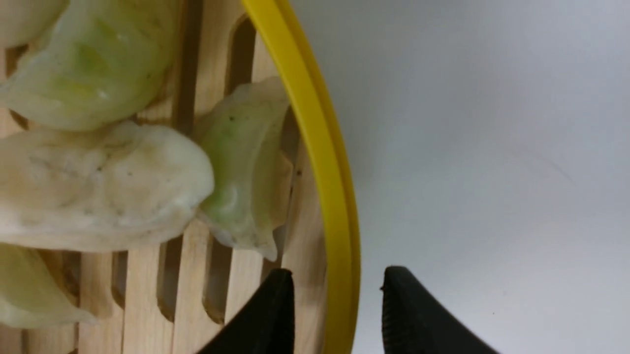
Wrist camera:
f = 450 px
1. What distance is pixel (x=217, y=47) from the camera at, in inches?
approx. 4.4 inches
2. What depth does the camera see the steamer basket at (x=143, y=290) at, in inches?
approx. 5.0 inches
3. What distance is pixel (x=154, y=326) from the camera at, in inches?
approx. 5.2 inches
